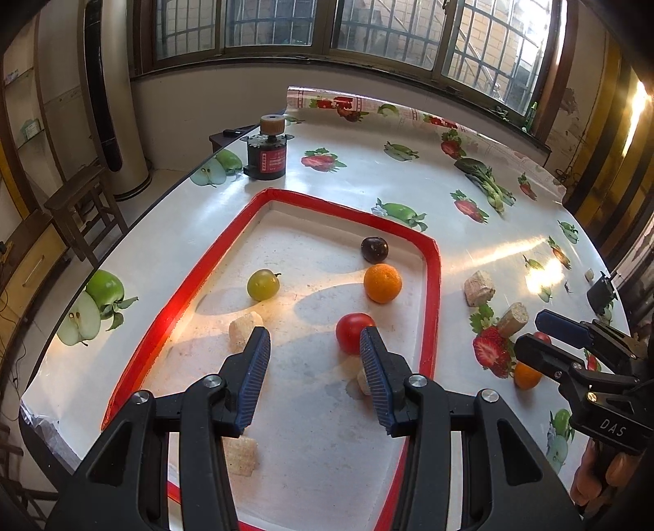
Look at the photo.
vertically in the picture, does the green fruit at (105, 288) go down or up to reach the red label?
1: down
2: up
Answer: 2: up
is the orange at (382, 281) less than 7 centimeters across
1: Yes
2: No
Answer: 1: Yes
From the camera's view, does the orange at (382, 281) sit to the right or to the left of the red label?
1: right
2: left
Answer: 1: right
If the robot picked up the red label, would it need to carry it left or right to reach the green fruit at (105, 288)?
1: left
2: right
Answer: 1: left
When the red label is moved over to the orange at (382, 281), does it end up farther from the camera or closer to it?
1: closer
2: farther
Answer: 1: closer
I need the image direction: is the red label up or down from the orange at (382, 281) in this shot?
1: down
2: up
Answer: 2: up
